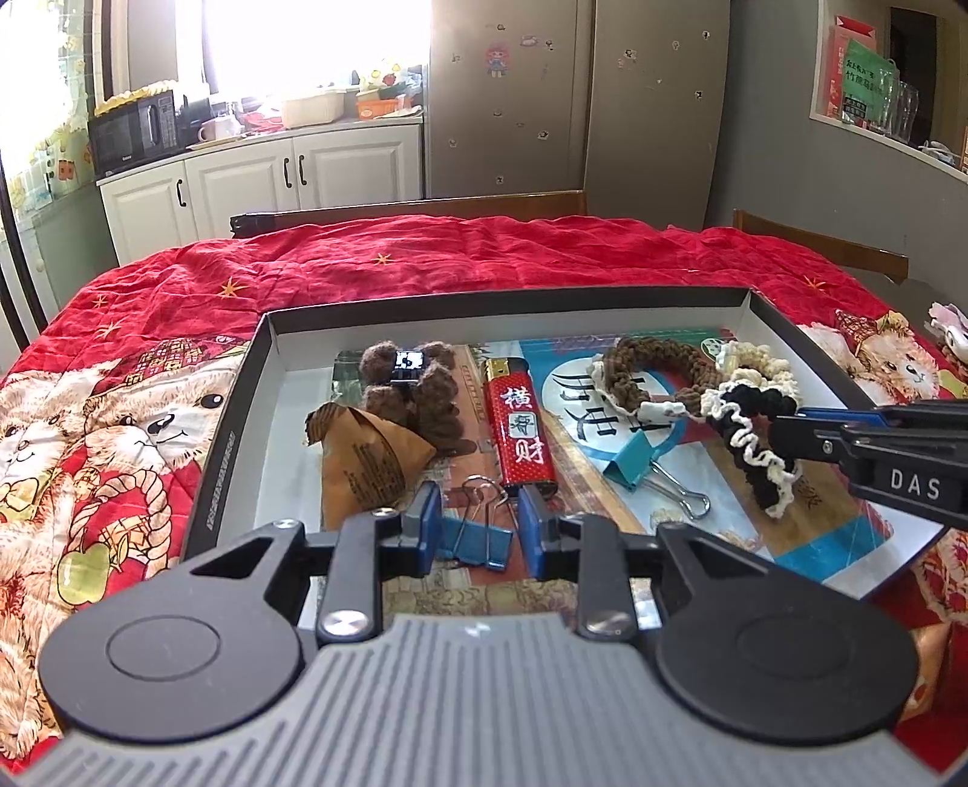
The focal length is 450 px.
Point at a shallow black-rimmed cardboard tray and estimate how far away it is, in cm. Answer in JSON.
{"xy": [260, 476], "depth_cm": 18.5}
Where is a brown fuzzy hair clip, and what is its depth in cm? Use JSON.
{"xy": [428, 411], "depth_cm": 18.7}
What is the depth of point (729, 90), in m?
1.09
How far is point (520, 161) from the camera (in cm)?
115.8
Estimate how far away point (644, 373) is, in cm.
24.4
